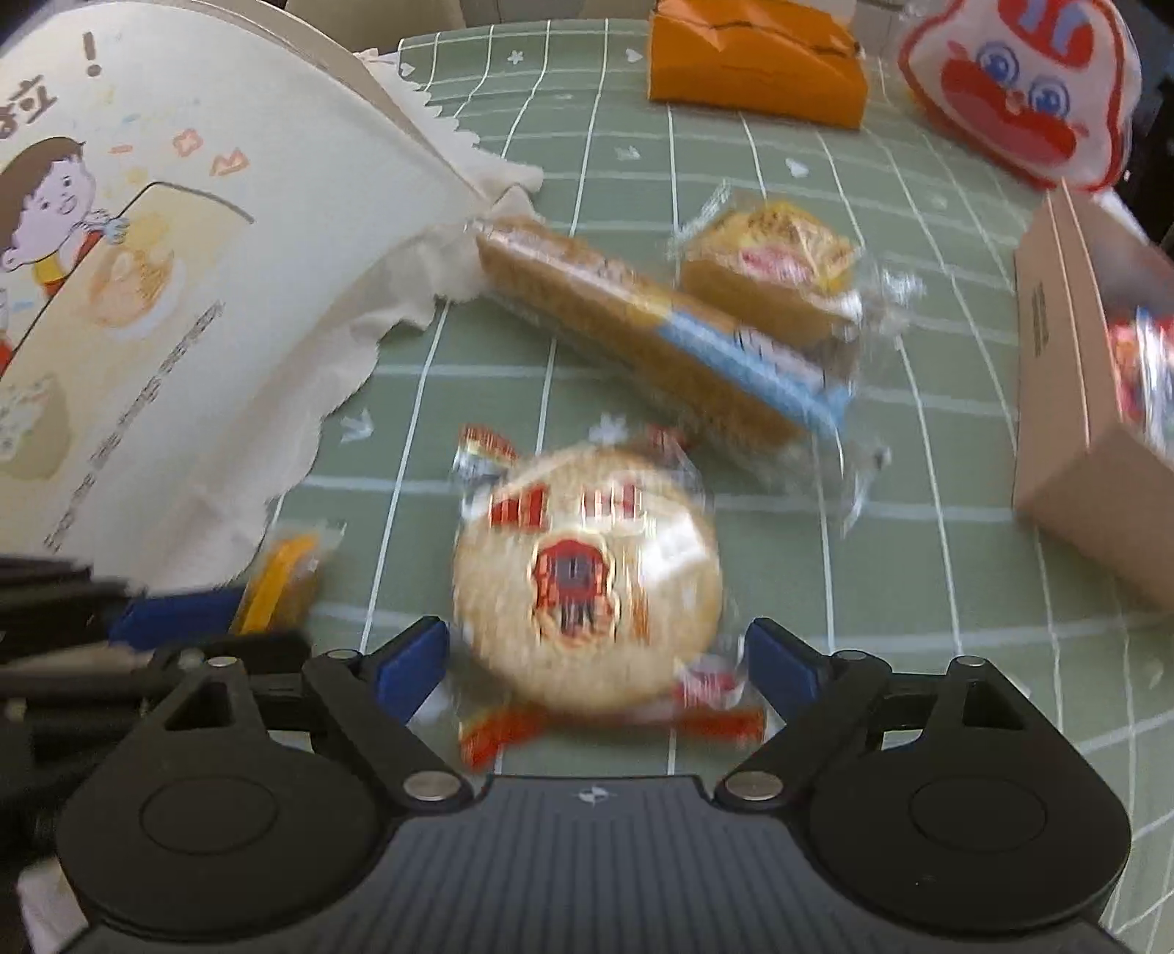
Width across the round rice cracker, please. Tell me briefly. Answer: For the round rice cracker, the width is 6.5 cm.
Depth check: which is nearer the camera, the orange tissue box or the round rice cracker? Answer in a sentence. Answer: Depth-wise, of the orange tissue box and the round rice cracker, the nearer is the round rice cracker.
